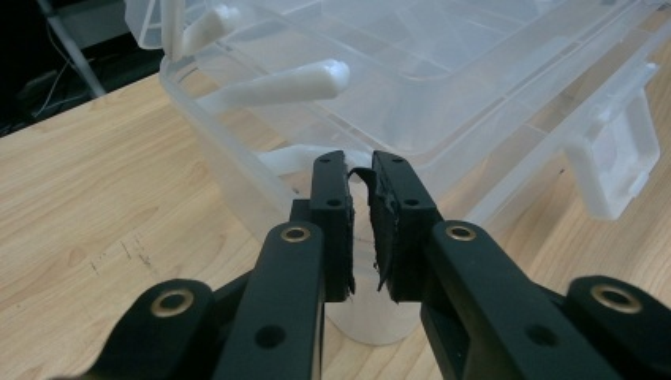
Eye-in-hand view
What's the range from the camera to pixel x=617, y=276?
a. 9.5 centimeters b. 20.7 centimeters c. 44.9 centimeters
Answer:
b
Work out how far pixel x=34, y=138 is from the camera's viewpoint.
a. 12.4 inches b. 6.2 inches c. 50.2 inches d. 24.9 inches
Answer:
a
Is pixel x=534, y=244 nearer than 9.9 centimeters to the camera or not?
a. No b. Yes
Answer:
a
